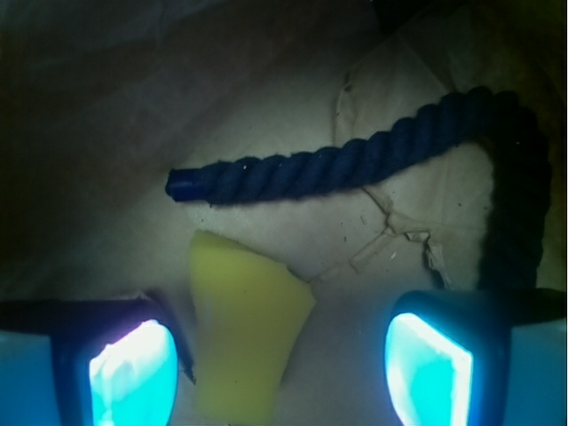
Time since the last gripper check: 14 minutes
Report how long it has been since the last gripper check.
14 minutes
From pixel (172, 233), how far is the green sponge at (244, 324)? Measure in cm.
4.8 cm
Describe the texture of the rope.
Thick, twisted strands
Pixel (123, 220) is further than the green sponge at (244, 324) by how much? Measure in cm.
2.1 cm
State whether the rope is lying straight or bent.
The rope is bent, curving downward on the right side.
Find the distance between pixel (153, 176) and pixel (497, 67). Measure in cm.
13.7 cm
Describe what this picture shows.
A dim view from above shows a thick dark blue rope and a yellow piece of foam-like material on a pale, creased surface, with two brightly glowing gripper fingers at the bottom.
